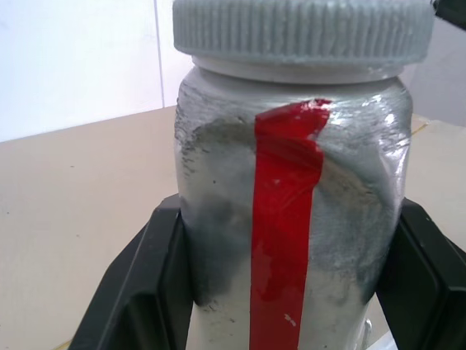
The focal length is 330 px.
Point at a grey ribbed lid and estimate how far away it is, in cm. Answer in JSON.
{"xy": [246, 34], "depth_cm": 5.3}
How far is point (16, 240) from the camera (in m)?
0.257
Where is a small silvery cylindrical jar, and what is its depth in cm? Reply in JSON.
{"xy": [295, 106], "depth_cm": 5.6}
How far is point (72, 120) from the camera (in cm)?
51.5
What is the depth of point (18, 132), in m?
0.464
